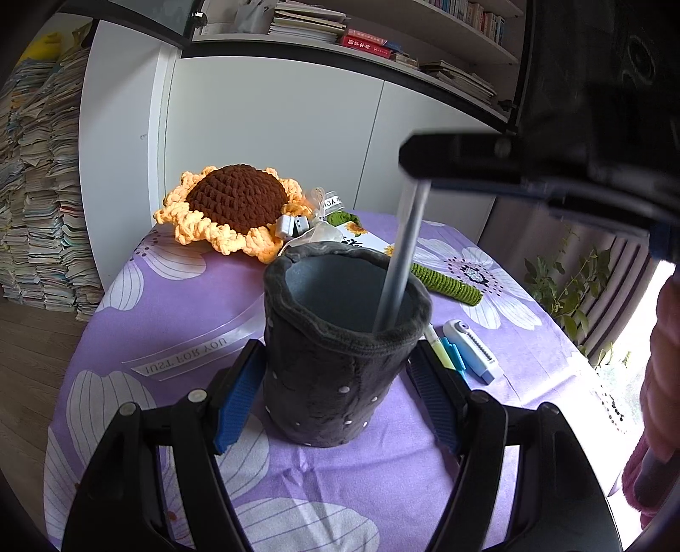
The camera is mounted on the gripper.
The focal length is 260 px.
<question>Please compute the straight-line distance between point (x=303, y=446) and point (x=436, y=400). Give it in cm.</question>
<answer>9.2cm.</answer>
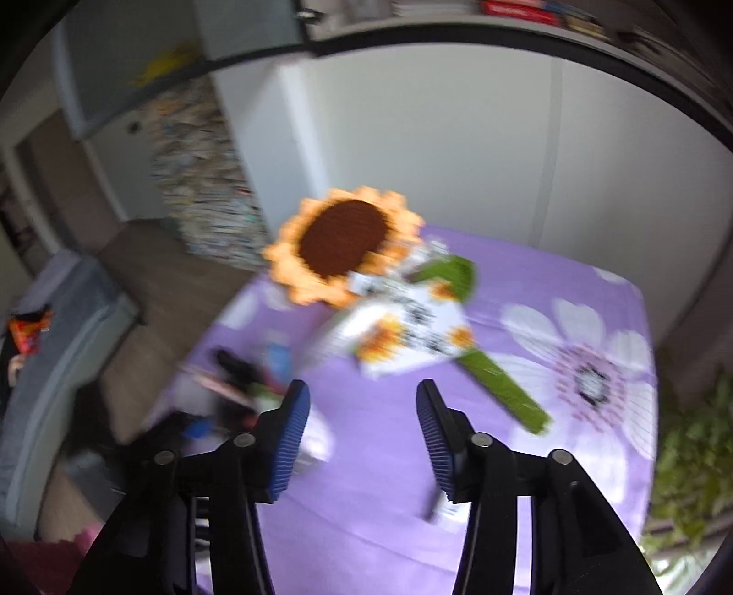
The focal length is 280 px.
<question>Please compute the straight-line distance between point (x=466, y=147) and point (x=372, y=411). Give it in cm.</question>
<answer>52.1cm.</answer>
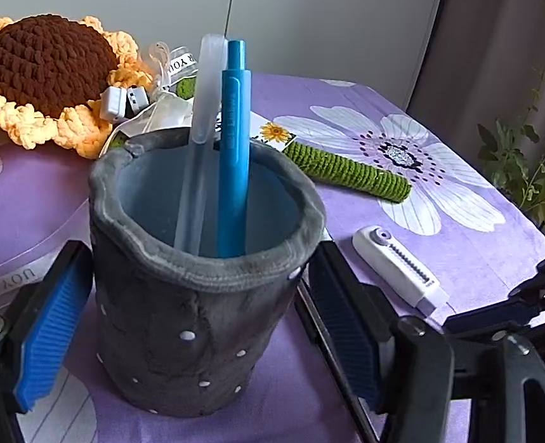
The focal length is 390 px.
<question>Please compute the straight-line distance between point (x=339, y=198) and point (x=316, y=57). Give it in cm.</question>
<answer>55.0cm.</answer>
